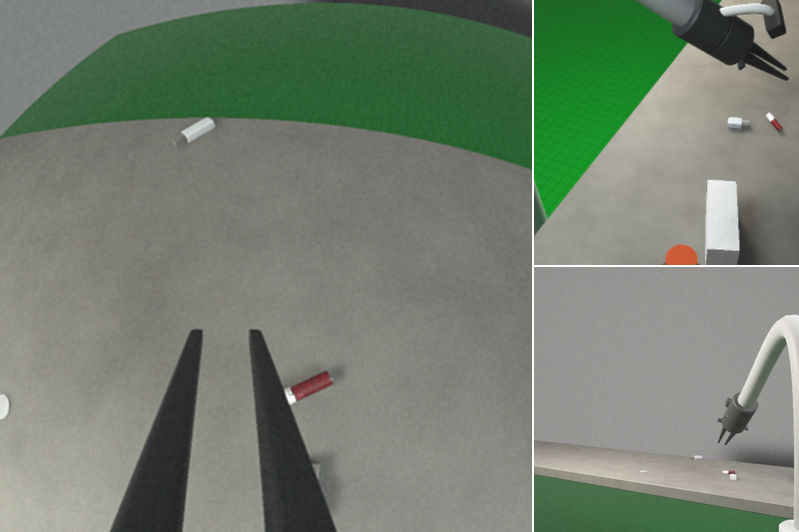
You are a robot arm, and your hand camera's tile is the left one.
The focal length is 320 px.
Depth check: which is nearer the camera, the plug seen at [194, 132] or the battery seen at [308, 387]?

The battery is in front.

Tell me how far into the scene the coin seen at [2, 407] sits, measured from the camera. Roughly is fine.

Maybe 21 centimeters.

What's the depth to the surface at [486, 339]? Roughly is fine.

Roughly 19 centimeters from the viewpoint.

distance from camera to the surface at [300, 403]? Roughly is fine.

Approximately 19 centimeters.

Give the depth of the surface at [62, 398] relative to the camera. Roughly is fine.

About 21 centimeters.

